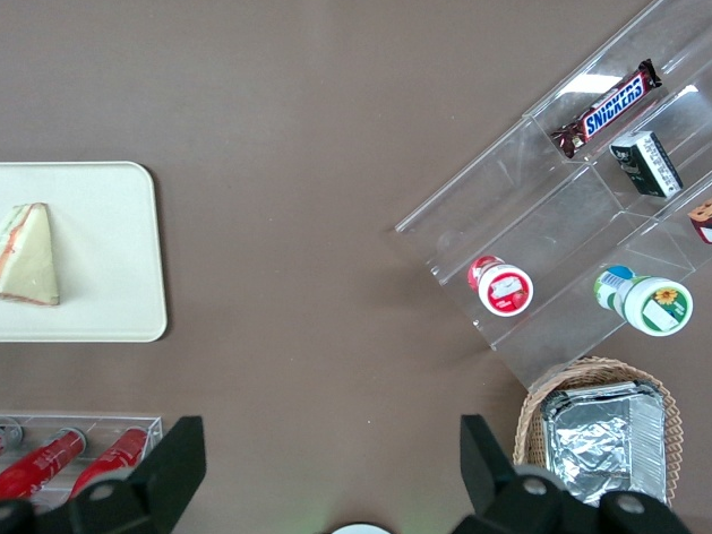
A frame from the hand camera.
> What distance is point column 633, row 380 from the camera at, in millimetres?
Maybe 570 millimetres.
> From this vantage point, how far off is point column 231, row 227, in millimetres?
It's 610 millimetres away.
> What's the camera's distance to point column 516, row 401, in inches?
25.4 inches or so.
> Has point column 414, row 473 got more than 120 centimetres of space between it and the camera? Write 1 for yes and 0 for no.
0
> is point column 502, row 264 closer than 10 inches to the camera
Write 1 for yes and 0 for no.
0
